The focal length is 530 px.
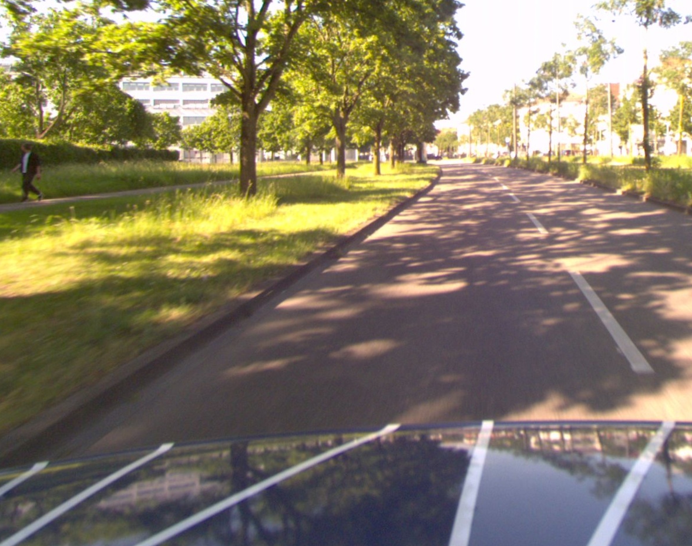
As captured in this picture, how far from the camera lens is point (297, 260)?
8106mm

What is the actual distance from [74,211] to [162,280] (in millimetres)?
9631

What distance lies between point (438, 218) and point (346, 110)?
12940 millimetres

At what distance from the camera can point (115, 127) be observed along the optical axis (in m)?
55.5

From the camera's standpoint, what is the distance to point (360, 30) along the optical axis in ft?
56.9

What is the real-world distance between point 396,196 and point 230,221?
6.35 meters

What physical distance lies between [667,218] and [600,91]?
47255mm

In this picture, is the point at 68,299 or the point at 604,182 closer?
the point at 68,299

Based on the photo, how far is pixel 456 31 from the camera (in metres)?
30.2

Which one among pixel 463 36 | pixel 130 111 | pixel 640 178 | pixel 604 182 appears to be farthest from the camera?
pixel 130 111

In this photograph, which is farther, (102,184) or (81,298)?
(102,184)

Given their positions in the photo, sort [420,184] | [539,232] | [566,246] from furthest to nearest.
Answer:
1. [420,184]
2. [539,232]
3. [566,246]

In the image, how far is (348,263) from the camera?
857 centimetres

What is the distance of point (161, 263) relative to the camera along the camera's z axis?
336 inches

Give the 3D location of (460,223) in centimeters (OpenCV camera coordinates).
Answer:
(262, -104, 1192)

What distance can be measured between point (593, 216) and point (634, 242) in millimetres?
3504

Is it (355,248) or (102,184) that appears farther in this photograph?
(102,184)

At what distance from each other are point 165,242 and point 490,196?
11.3 meters

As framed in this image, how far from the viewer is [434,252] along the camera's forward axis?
29.0ft

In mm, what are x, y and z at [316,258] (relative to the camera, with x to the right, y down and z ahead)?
(-327, -235, 8412)

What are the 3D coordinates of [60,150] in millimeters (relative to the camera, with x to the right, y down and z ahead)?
(-18379, -8661, 41557)

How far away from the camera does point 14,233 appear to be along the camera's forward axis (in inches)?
484

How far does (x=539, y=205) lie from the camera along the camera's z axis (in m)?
14.4
